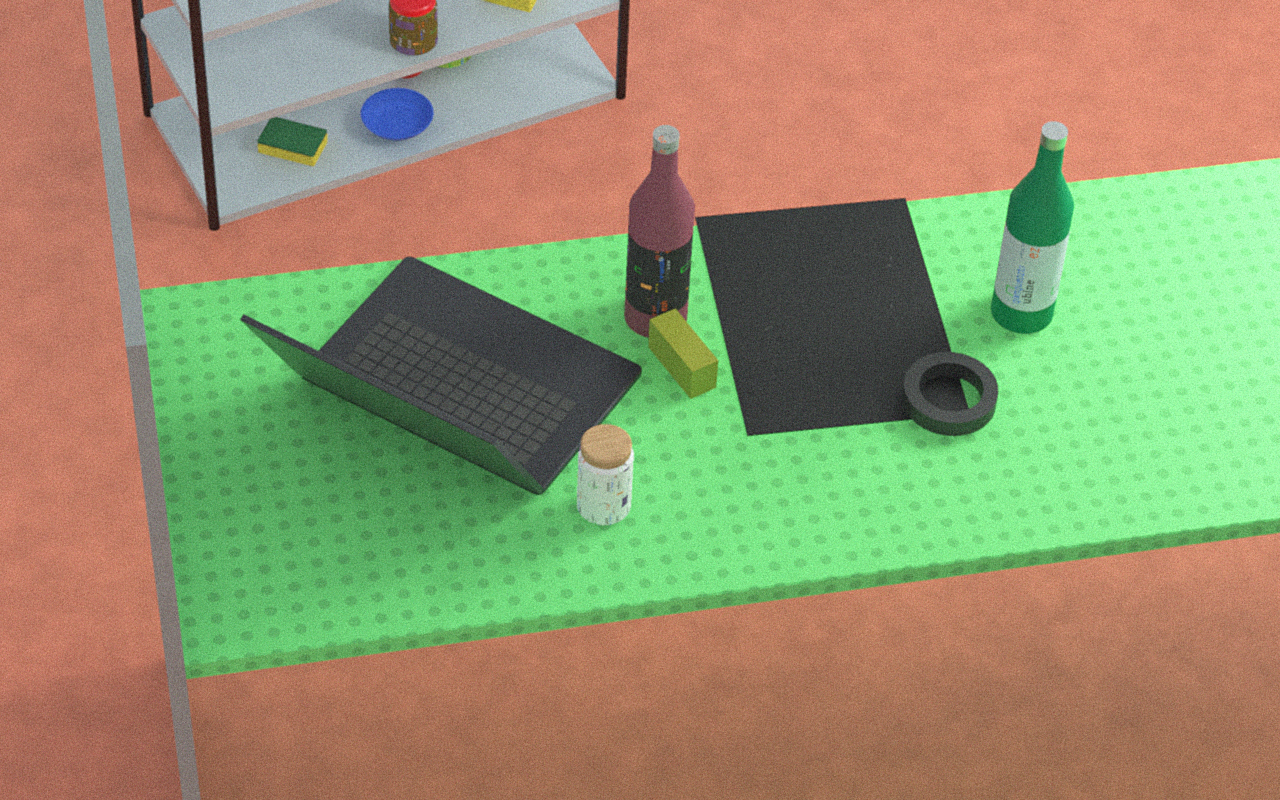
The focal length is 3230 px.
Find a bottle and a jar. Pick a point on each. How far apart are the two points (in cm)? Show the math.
Bottle: at (659, 238), depth ≈ 371.8 cm
Jar: at (605, 474), depth ≈ 358.3 cm
Gap across the image ≈ 27.5 cm
Depth gap = 371.8 - 358.3 = 13.5 cm
Distance = √(gap across the image² + depth gap²) = √(27.5² + 13.5²) = 30.6 cm
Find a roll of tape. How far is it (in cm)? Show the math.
Position in the image: (945, 418)
Edge pixels: (903, 386), (996, 401)
Apparent size = √((996 - 903)² + (401 - 386)²) = 94 px
Physical size ≈ 10.9 cm
Depth = focal length × physical size / apparent size = 3230 × 10.9 / 94 = 374.5 cm
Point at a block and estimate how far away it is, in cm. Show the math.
Position in the image: (683, 353)
Edge pixels: (654, 318), (712, 389)
Apparent size = √((712 - 654)² + (389 - 318)²) = 92 px
Physical size ≈ 10.8 cm
Depth = focal length × physical size / apparent size = 3230 × 10.8 / 92 = 379.2 cm
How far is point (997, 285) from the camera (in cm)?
385.1
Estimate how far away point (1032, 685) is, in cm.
446.3
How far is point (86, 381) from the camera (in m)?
4.768
